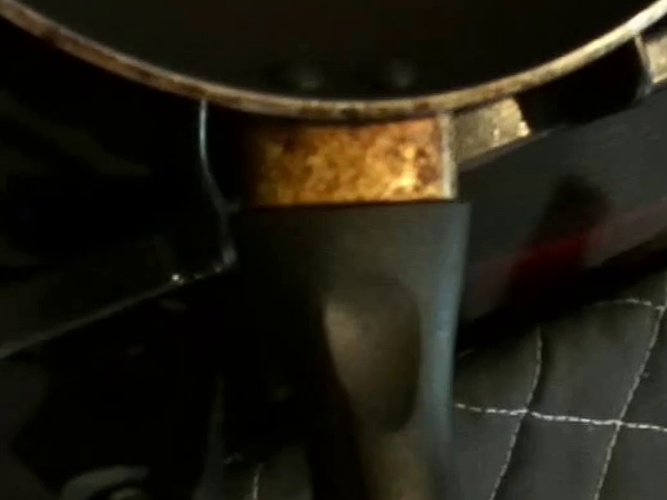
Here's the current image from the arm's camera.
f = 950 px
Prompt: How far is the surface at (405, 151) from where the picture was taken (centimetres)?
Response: Estimated at 16.9cm.

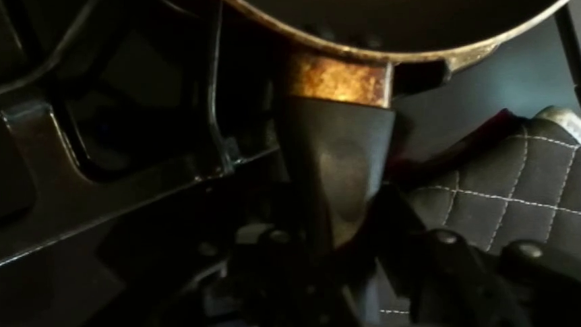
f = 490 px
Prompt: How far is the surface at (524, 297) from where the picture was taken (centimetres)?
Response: Estimated at 12.2cm.

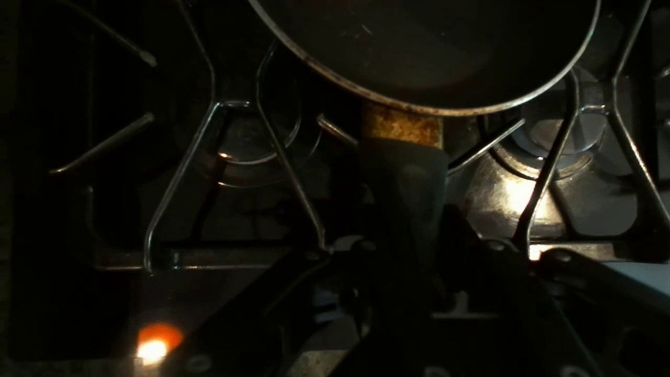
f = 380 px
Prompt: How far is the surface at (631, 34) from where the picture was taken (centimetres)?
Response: Estimated at 25.4cm.

